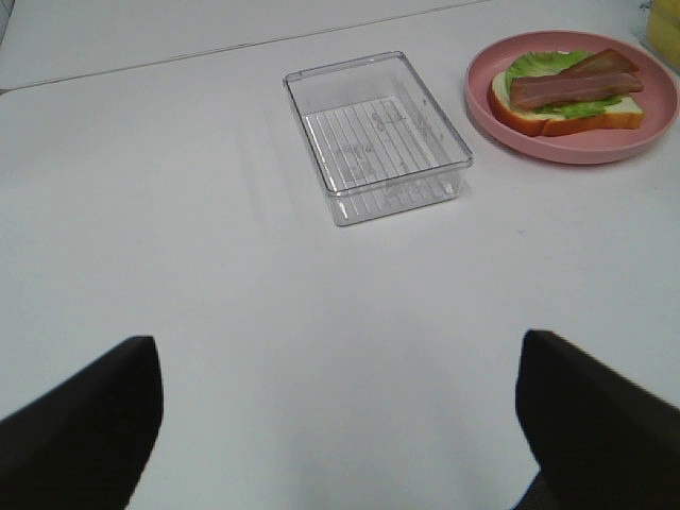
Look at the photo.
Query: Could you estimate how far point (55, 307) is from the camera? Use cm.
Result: 43.1
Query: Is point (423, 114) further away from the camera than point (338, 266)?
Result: Yes.
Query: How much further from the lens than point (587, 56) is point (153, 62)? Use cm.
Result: 9.3
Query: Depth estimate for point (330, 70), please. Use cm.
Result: 55.9
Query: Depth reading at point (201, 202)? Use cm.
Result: 50.3
